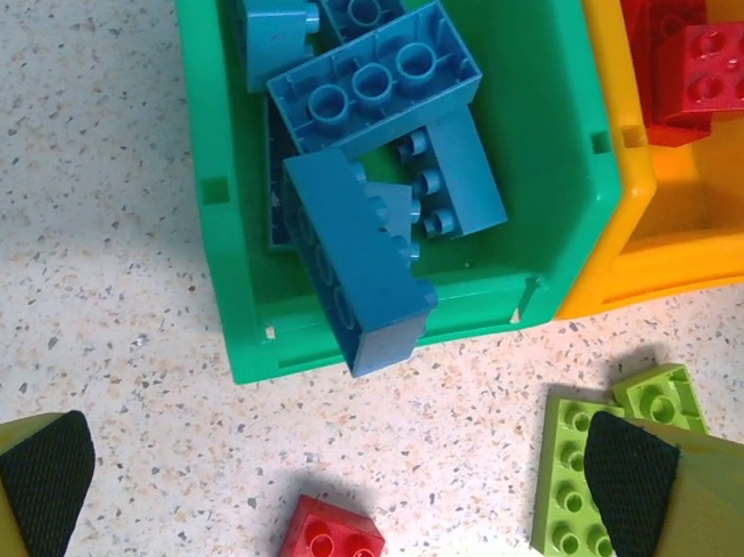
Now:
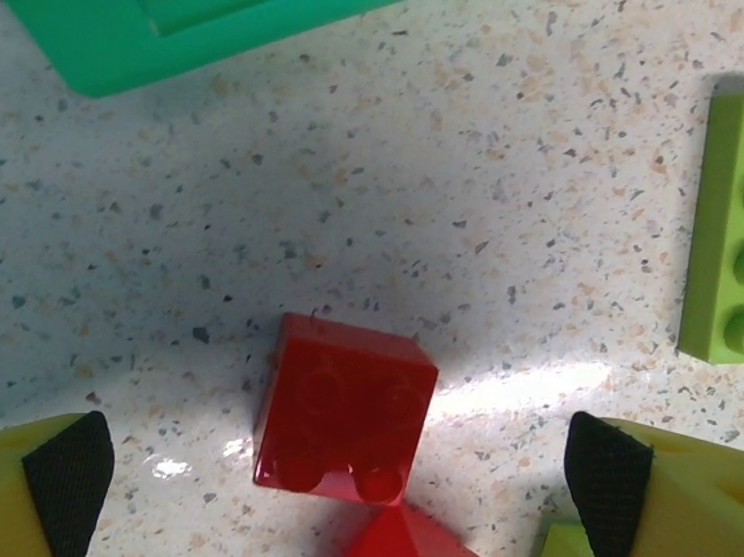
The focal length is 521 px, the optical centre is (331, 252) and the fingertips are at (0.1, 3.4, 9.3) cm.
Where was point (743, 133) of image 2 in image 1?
[558, 421]
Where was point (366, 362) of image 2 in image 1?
[347, 531]
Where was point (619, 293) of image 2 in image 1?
[495, 505]
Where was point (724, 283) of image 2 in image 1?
[551, 506]
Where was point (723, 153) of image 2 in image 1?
[551, 429]
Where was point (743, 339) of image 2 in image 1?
[560, 542]
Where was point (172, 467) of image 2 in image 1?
out of view
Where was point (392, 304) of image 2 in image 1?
[362, 496]
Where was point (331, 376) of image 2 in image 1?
[327, 537]
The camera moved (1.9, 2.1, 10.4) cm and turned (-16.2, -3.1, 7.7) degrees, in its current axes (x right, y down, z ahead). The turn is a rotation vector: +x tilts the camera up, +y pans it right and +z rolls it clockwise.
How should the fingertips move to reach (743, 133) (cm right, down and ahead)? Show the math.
In image 1: (558, 421)
Lens distortion: small
With the camera's turn undone = (558, 421) rotated by (16.2, 3.1, -7.7) degrees = (593, 238)
Shift in x = 593 - 743 = -150 px
Pixels from centre = 593 - 331 = 262 px
Depth = (focal length * move right - pixels from centre * move ahead) / shift = (521 * 1.9 - 262 * 10.4) / (-150) = (989.9 - 2724.8) / (-150) = -1734.9 / (-150) = 11.6 cm
Right of the camera = (x - centre x) * depth / focal length = (743 - 331) * 11.6 / 521 = 9.2 cm
Down from the camera = (y - centre y) * depth / focal length = (133 - 252) * 11.6 / 521 = -2.6 cm
From the fingertips = (right, down, depth) - fingertips = (9.2, -2.6, 11.6) - (0.1, 3.4, 9.3) = (9.1, -6.0, 2.3) cm
Between the fingers? no
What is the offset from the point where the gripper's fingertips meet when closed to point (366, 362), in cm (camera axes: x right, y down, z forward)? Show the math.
In image 1: (347, 531)
Lens distortion: small
With the camera's turn undone = (347, 531) rotated by (16.2, 3.1, -7.7) degrees = (397, 358)
Shift in x = 397 - 366 = 31 px
Pixels from centre = 397 - 331 = 66 px
Depth = (focal length * move right - pixels from centre * move ahead) / shift = (521 * 1.9 - 66 * 10.4) / 31 = (989.9 - 686.4) / 31 = 303.5 / 31 = 9.8 cm
Right of the camera = (x - centre x) * depth / focal length = (366 - 331) * 9.8 / 521 = 0.7 cm
Down from the camera = (y - centre y) * depth / focal length = (362 - 252) * 9.8 / 521 = 2.1 cm
From the fingertips = (right, down, depth) - fingertips = (0.7, 2.1, 9.8) - (0.1, 3.4, 9.3) = (0.6, -1.3, 0.5) cm
Between the fingers? maybe
